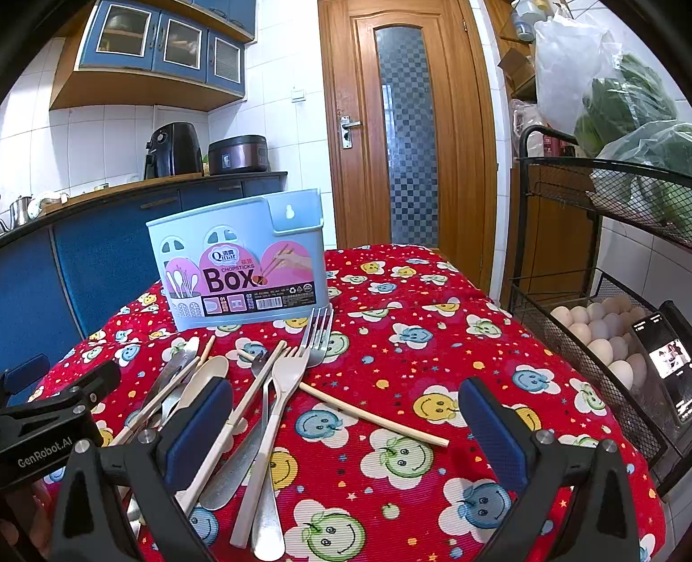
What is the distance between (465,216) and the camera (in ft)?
4.265

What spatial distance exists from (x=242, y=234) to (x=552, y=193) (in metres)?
0.925

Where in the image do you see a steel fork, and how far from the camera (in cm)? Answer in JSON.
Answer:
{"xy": [320, 347], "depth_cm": 23.2}

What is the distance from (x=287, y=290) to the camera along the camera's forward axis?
0.267 metres

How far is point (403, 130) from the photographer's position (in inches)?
47.96

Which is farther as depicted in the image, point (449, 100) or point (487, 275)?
point (487, 275)

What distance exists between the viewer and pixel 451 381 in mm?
171

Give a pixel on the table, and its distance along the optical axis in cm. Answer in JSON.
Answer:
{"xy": [499, 329], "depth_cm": 23.5}

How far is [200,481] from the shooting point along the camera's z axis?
0.102 meters

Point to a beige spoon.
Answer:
[204,377]

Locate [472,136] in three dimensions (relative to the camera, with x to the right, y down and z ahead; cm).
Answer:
(63.6, -74.4, 114.0)

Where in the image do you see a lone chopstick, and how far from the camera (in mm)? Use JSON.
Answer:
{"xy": [375, 414], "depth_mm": 155}

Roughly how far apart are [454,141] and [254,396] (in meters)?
1.419

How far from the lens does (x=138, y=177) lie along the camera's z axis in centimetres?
97.3

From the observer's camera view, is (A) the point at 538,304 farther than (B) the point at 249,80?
No

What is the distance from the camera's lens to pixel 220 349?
0.232 meters

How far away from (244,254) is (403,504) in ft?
0.766

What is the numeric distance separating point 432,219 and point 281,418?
1359 mm

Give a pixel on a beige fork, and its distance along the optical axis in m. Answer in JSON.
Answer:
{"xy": [272, 419], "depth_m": 0.149}

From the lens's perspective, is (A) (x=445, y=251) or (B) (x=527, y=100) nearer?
(B) (x=527, y=100)

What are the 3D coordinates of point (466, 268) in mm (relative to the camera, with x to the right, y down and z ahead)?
(654, -77, 1389)

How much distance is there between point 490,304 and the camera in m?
0.272
